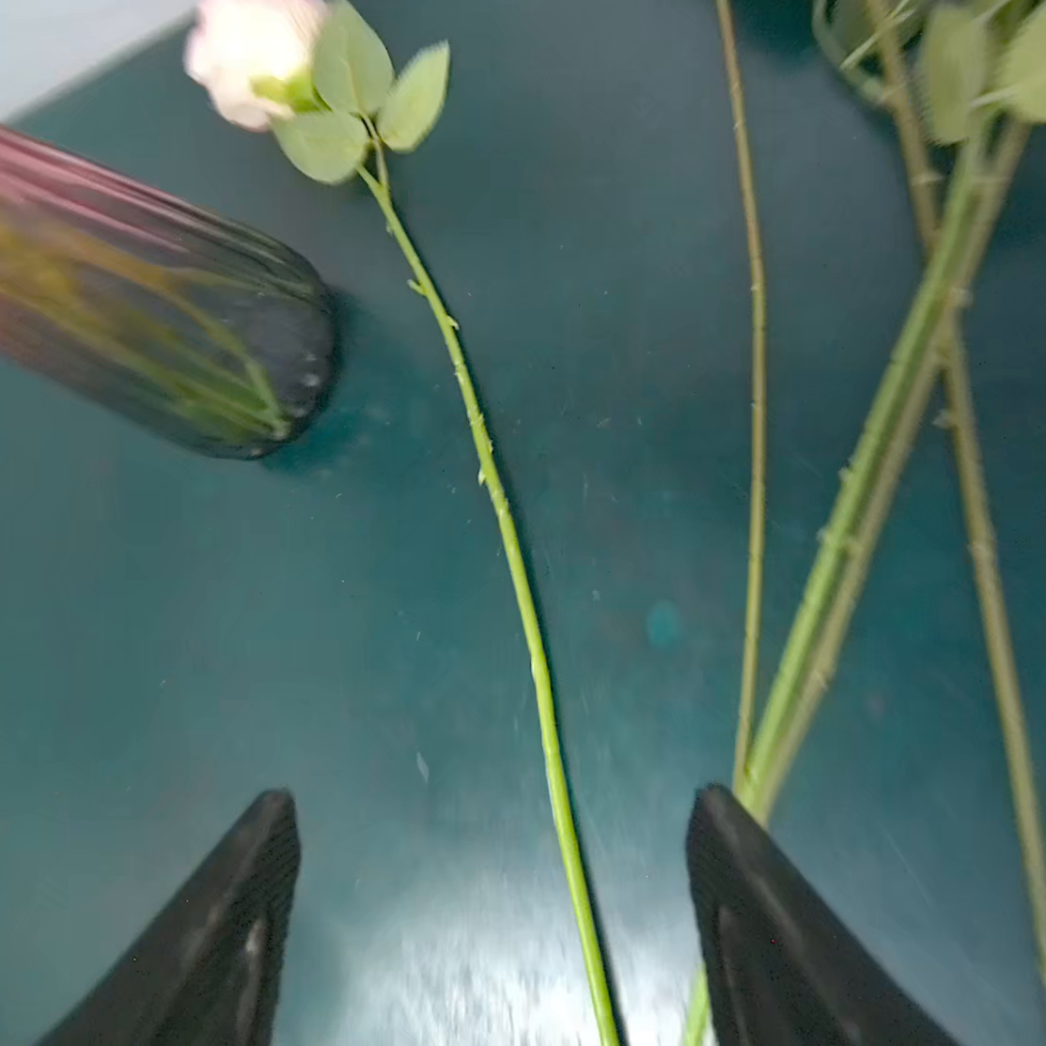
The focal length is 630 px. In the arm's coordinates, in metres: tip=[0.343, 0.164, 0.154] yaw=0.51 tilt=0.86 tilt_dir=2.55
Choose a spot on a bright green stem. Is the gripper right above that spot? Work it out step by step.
Bright green stem: at (382, 194)
Going straight down, the gripper lands at: (673, 731)
Error right in the image ~ -0.122 m
Error up in the image ~ 0.231 m
Image right, in the arm's axes = (cos(yaw), sin(yaw)) = (cos(0.51), sin(0.51)) = (0.873, 0.488)
Image up, in the arm's axes = (-sin(yaw), cos(yaw)) = (-0.488, 0.873)
Move = error right * image right + error up * image up = -0.122 * (0.873, 0.488) + 0.231 * (-0.488, 0.873) = (-0.219, 0.142) m
Goal = tip + move = (0.343, 0.164) + (-0.219, 0.142) = (0.124, 0.306) m
Distance to move = sqrt((-0.219)**2 + 0.142**2) = 0.261 m
Lined up (within 0.02 m)? 0.261 >= 0.02, so no
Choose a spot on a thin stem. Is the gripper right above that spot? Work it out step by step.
Thin stem: at (757, 385)
Going straight down, the gripper lands at: (673, 731)
Error right in the image ~ 0.038 m
Error up in the image ~ 0.107 m
Image right, in the arm's axes = (cos(yaw), sin(yaw)) = (cos(0.51), sin(0.51)) = (0.873, 0.488)
Image up, in the arm's axes = (-sin(yaw), cos(yaw)) = (-0.488, 0.873)
Move = error right * image right + error up * image up = 0.038 * (0.873, 0.488) + 0.107 * (-0.488, 0.873) = (-0.019, 0.112) m
Goal = tip + move = (0.343, 0.164) + (-0.019, 0.112) = (0.324, 0.276) m
Distance to move = sqrt((-0.019)**2 + 0.112**2) = 0.114 m
Lined up (within 0.02 m)? 0.114 >= 0.02, so no
